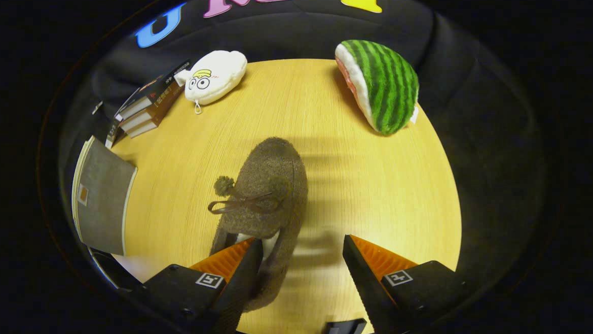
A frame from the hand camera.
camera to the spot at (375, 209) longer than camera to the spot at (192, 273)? yes
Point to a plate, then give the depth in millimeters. no plate in this image
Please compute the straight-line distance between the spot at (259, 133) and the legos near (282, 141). not visible
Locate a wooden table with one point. (371, 188)
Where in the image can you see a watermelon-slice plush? (381, 86)
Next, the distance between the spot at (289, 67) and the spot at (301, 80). roughly 123 millimeters
